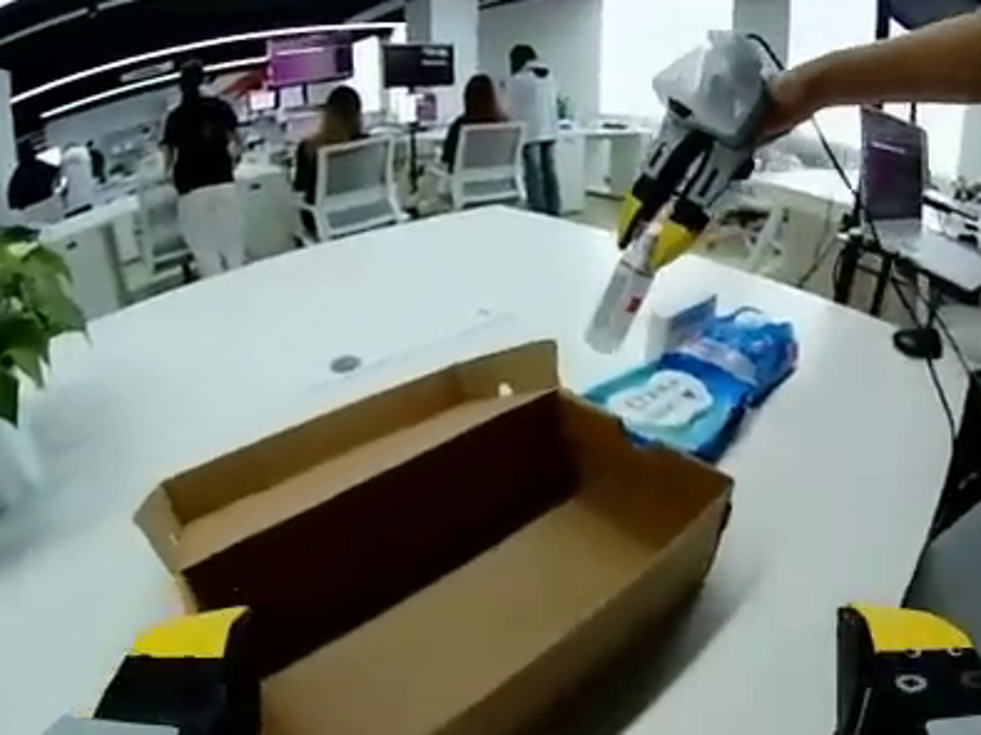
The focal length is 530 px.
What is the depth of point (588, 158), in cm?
471.7
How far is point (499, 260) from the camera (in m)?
0.930
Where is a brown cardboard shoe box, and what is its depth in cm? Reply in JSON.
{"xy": [459, 544], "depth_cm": 35.7}
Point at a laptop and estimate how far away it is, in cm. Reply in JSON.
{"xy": [895, 145], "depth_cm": 81.4}
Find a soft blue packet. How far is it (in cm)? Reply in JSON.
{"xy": [685, 399], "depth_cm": 47.3}
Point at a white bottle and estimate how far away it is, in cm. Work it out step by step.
Position in the image: (623, 295)
Edge pixels: (598, 351), (655, 229)
Size in pixels = √((655 - 598)² + (351 - 229)²) = 135 px
Physical size ≈ 11.7 cm
Distance = focal length × physical size / size in pixels = 530 × 11.7 / 135 = 45.9 cm
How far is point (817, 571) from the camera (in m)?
0.338
